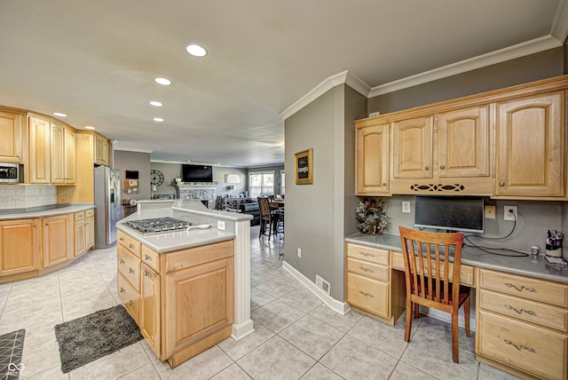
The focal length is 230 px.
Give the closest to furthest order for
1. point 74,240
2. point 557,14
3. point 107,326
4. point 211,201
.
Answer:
1. point 557,14
2. point 107,326
3. point 74,240
4. point 211,201

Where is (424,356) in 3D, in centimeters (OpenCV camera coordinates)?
(111, 131, 179)

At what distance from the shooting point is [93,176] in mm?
4656

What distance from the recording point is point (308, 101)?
295 cm

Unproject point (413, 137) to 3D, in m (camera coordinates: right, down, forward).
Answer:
(1.25, -0.51, 2.20)

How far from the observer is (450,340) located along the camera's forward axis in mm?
1975

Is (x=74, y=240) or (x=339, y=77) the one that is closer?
(x=339, y=77)

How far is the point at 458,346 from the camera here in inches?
72.7

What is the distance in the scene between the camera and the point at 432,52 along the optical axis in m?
1.97

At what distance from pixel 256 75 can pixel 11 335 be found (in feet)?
10.9

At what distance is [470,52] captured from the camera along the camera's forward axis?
6.46ft

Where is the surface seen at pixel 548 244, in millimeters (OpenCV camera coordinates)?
(2022, 417, 1731)

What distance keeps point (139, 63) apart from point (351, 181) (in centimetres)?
239

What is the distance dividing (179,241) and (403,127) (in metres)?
2.28

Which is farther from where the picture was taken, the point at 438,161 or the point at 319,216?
the point at 319,216

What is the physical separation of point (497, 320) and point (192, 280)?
7.40 ft

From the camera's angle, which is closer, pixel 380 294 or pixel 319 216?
pixel 380 294

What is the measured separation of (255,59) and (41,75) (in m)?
2.23

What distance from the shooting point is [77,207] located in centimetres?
441

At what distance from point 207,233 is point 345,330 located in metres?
1.57

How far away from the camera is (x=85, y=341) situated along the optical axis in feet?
6.39

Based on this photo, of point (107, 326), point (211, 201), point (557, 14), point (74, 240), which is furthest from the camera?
point (211, 201)

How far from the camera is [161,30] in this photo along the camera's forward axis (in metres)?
1.65
